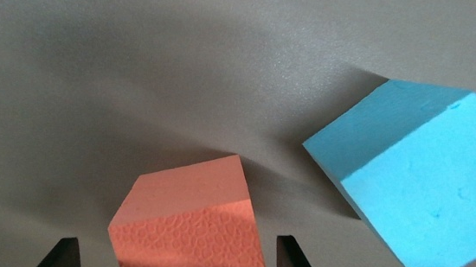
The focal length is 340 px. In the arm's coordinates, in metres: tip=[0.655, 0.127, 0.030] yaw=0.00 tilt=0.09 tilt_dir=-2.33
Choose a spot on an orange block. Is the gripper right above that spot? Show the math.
Orange block: pixel (190, 244)
Going straight down, the gripper lands at: (178, 240)
Error right in the image ≈ 0.009 m
Error up in the image ≈ 0.015 m
Image right, in the arm's axes = (cos(yaw), sin(yaw)) = (cos(0.00), sin(0.00)) = (1.000, 0.000)
Image up, in the arm's axes = (-sin(yaw), cos(yaw)) = (0.000, 1.000)
Move = error right × image right + error up × image up = 0.009 × (1.000, 0.000) + 0.015 × (0.000, 1.000) = (0.009, 0.015) m
New position = tip + move = (0.655, 0.127) + (0.009, 0.015) = (0.664, 0.142) m
Distance to move = √(0.009² + 0.015²) = 0.017 m
Lined up (within 0.02 m)? 0.017 < 0.02, so yes
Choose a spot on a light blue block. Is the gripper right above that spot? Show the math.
Light blue block: pixel (407, 177)
Going straight down, the gripper lands at: (178, 240)
Error right in the image ≈ 0.093 m
Error up in the image ≈ 0.041 m
Image right, in the arm's axes = (cos(yaw), sin(yaw)) = (cos(0.00), sin(0.00)) = (1.000, 0.000)
Image up, in the arm's axes = (-sin(yaw), cos(yaw)) = (0.000, 1.000)
Move = error right × image right + error up × image up = 0.093 × (1.000, 0.000) + 0.041 × (0.000, 1.000) = (0.093, 0.041) m
New position = tip + move = (0.655, 0.127) + (0.093, 0.041) = (0.748, 0.168) m
Distance to move = √(0.093² + 0.041²) = 0.102 m
Lined up (within 0.02 m)? 0.102 ≥ 0.02, so no
